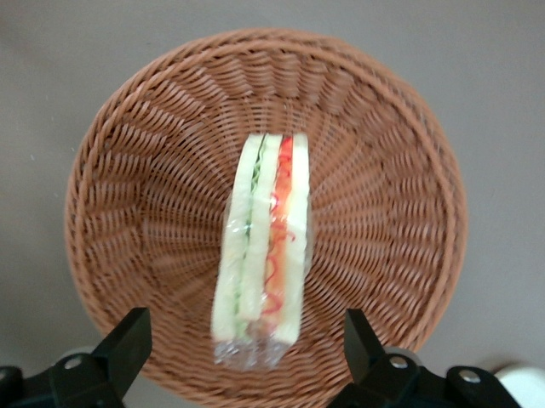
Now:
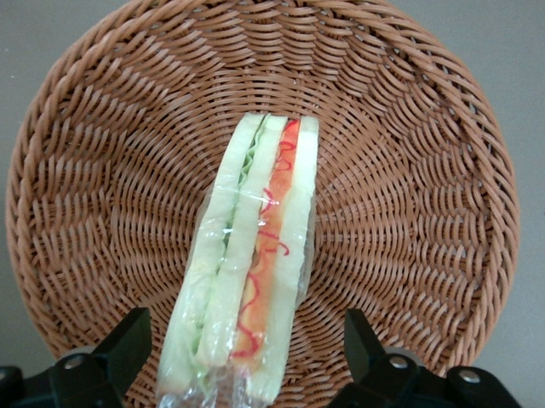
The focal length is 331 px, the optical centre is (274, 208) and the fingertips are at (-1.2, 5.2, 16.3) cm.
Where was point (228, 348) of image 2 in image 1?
[261, 307]
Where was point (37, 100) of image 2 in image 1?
[87, 138]
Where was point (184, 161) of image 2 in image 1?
[201, 176]
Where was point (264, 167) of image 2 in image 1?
[269, 176]
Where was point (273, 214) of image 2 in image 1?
[280, 211]
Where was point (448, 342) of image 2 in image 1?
[423, 301]
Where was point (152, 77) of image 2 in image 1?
[172, 112]
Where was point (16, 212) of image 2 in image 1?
[73, 228]
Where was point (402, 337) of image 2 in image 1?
[388, 303]
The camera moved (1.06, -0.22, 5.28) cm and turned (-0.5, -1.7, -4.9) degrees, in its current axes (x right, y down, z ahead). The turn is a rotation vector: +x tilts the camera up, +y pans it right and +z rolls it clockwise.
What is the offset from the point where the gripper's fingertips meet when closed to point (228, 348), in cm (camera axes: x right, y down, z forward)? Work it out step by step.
Match in image 1: (261, 307)
Lens distortion: small
Corrected for the turn = (261, 307) rotated by (0.5, 1.7, 4.9) degrees = (263, 303)
Parallax in y = 303 - 348 = -45 px
Pixels from centre = 303 - 208 = 95 px
Depth = (focal length * move down - pixels from centre * move ahead) / parallax = (331 * (-0.22) - 95 * 5.28) / (-45) = (-72.82 - 501.6) / (-45) = -574.42 / (-45) = 12.8 cm
Right of the camera = (x - centre x) * depth / focal length = (228 - 274) * 12.8 / 331 = -1.8 cm
Down from the camera = (y - centre y) * depth / focal length = (348 - 208) * 12.8 / 331 = 5.4 cm
Offset = (right, down, depth) - fingertips = (-1.8, 5.4, 12.8) - (-1.2, 5.2, 16.3) = (-0.6, 0.2, -3.5) cm
Would the fingertips close on that exact spot? maybe
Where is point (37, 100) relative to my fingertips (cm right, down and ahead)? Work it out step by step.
Match in image 1: (87, 138)
Lens distortion: small
Corrected for the turn = (87, 138) rotated by (0.5, 1.7, 4.9) degrees = (106, 121)
Parallax in x = 106 - 37 = 69 px
Pixels from centre = 106 - 274 = -168 px
Depth = (focal length * move right - pixels from centre * move ahead) / parallax = (331 * 1.06 - (-168) * 5.28) / 69 = (350.86 - (-887.04)) / 69 = 1237.9 / 69 = 17.9 cm
Right of the camera = (x - centre x) * depth / focal length = (37 - 274) * 17.9 / 331 = -12.8 cm
Down from the camera = (y - centre y) * depth / focal length = (100 - 208) * 17.9 / 331 = -5.8 cm
Offset = (right, down, depth) - fingertips = (-12.8, -5.8, 17.9) - (-1.2, 5.2, 16.3) = (-11.6, -11.0, 1.6) cm
Would the fingertips close on that exact spot? no
